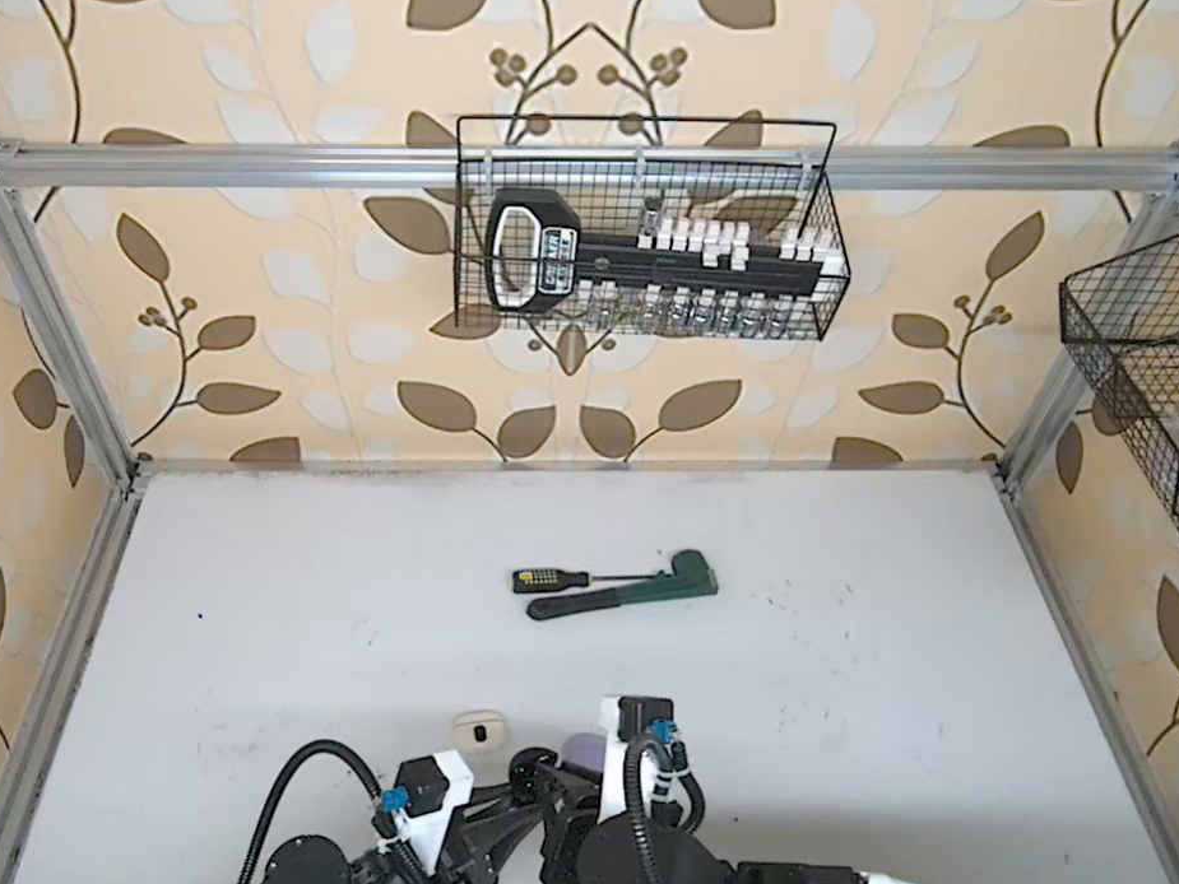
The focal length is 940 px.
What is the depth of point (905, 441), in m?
1.229
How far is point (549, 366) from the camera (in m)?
1.140
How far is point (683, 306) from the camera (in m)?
0.889
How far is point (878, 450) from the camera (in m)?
1.245
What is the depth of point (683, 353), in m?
1.136
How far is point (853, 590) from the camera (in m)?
1.102
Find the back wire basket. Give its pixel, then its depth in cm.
(713, 251), 82.6 cm
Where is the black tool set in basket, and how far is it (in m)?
(690, 268), 0.838 m
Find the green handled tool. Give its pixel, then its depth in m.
(690, 575), 1.104 m
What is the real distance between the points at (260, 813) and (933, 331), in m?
0.912
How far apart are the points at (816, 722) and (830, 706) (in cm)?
2.5
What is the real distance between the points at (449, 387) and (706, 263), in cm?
42.5
